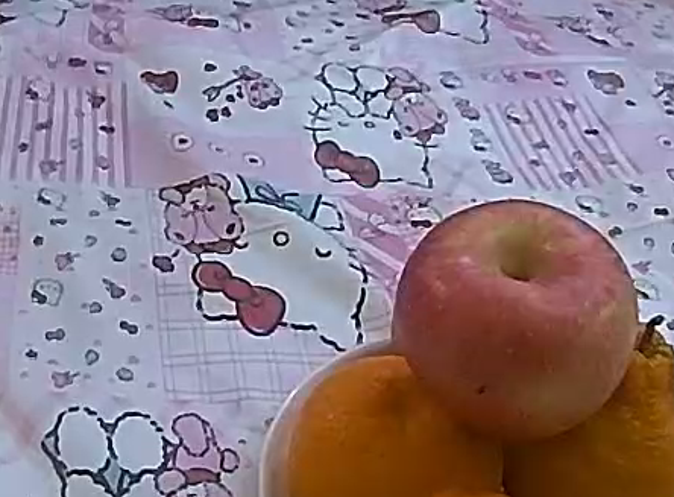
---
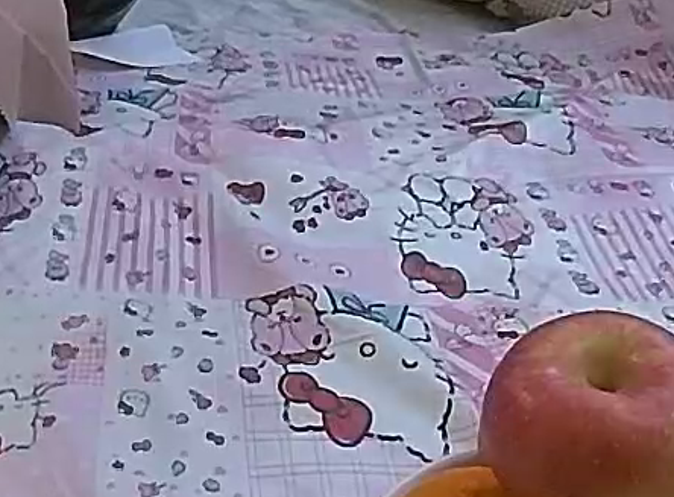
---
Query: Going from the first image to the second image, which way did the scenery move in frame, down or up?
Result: Down.
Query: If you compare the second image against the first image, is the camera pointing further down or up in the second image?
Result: Up.
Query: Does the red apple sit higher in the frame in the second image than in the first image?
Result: No.
